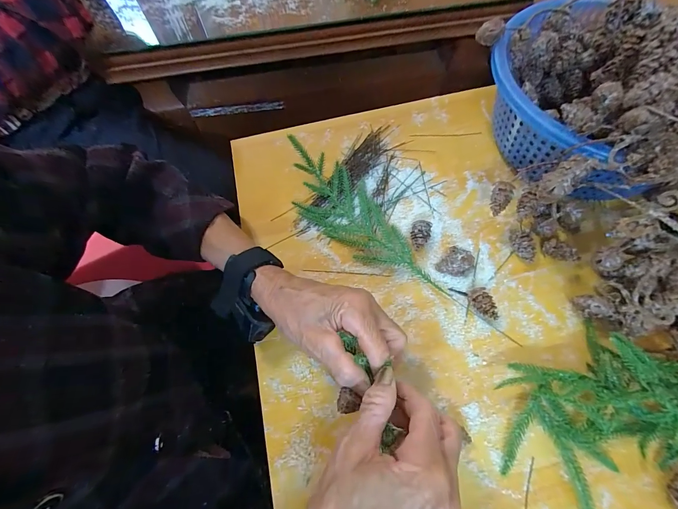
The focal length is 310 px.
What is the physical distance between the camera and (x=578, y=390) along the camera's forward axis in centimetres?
27.6

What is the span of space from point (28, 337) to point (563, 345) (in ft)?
1.433

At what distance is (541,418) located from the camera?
28.8cm

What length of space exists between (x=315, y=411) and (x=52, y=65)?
0.597 m

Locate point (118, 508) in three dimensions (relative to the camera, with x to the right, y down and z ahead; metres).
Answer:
(-0.155, 0.179, 0.221)

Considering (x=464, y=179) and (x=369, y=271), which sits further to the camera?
(x=464, y=179)

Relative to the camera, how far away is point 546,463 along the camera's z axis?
27.7 centimetres

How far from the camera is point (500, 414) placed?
0.962 feet

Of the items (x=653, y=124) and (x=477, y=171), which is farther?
(x=477, y=171)

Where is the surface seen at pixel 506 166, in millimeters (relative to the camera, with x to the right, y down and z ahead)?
(225, -117, 419)

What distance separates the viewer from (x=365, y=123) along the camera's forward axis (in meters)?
0.461

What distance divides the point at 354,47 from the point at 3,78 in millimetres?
527

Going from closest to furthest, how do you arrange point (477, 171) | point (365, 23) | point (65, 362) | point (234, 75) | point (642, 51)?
point (65, 362)
point (642, 51)
point (477, 171)
point (365, 23)
point (234, 75)

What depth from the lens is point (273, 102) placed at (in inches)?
26.55

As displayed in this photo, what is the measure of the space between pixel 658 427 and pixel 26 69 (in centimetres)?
84.0

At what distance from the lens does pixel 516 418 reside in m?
0.290

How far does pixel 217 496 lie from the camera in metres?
0.287

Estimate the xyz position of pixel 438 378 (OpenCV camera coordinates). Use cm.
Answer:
(9.8, 12.3, 30.9)

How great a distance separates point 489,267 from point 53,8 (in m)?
0.668

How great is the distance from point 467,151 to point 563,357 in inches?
10.84

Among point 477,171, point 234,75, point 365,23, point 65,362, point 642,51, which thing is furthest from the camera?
point 234,75

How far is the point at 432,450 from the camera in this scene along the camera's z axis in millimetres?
183

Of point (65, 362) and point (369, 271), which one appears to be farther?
point (369, 271)
